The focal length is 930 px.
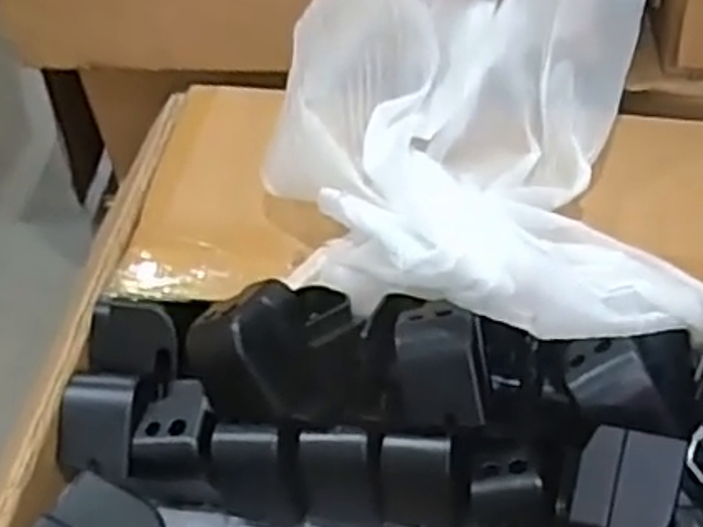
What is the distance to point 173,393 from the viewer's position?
711mm

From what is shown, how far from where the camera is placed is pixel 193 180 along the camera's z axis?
2.815ft

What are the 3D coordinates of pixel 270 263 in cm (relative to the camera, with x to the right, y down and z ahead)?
(-6.2, 0.1, 74.3)

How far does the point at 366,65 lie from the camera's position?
2.495 feet

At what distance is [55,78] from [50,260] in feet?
0.784

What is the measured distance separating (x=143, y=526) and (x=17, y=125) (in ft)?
2.871

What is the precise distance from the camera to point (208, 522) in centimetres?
70.4

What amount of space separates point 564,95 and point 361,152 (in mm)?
179

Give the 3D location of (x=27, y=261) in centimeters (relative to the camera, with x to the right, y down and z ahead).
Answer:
(-39.0, 0.2, 121.0)

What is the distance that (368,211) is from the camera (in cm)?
61.3

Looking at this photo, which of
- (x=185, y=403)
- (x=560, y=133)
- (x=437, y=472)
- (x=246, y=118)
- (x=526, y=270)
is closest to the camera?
(x=526, y=270)

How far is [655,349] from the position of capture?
0.666 m

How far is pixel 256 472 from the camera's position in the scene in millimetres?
670

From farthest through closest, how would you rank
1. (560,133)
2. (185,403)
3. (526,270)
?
(560,133), (185,403), (526,270)

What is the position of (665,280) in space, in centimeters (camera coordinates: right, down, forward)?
(22.0, 1.1, 63.2)

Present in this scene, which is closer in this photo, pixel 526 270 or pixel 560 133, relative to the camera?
pixel 526 270

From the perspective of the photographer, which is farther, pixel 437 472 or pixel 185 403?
pixel 185 403

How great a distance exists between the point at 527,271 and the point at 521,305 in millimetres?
21

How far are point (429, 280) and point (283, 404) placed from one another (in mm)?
153

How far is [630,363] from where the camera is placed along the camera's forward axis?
1.964 feet

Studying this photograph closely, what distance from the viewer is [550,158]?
76.7 centimetres

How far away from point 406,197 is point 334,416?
0.548 ft
